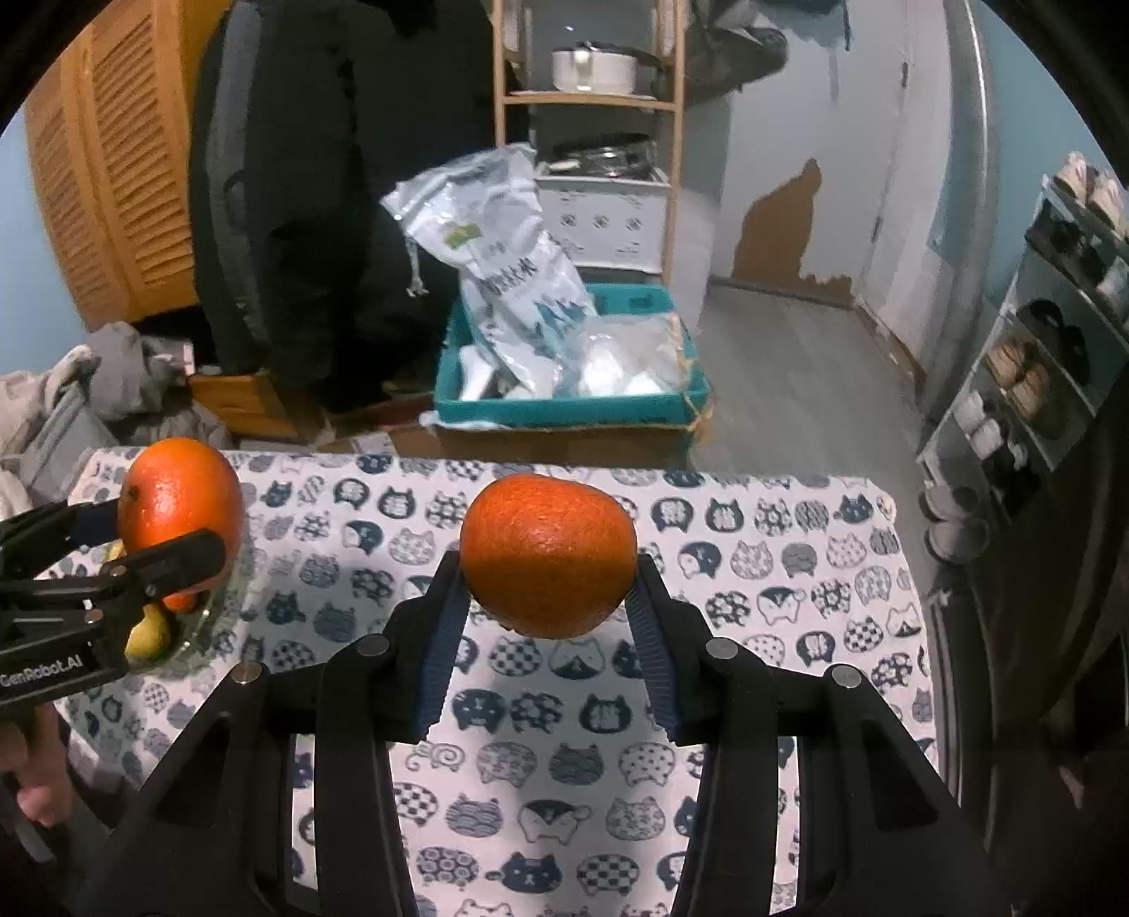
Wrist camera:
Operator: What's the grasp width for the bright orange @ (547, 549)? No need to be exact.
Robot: about 4 cm
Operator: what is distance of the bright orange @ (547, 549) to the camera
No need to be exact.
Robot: about 10 cm
